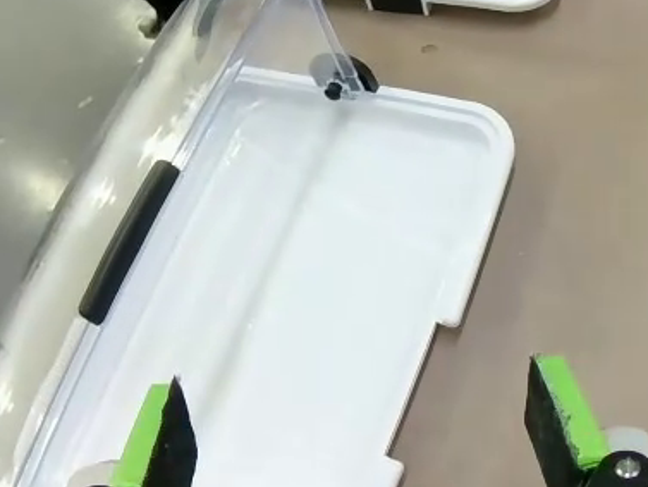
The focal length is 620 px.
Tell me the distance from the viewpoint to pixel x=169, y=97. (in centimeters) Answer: 36.4 cm
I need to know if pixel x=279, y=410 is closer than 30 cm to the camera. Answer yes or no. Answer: no
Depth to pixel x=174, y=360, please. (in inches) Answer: 19.4 in
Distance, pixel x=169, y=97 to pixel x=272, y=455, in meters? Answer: 0.262 m
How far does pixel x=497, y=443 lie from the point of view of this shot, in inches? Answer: 15.8 in
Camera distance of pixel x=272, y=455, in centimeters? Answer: 44.0 cm
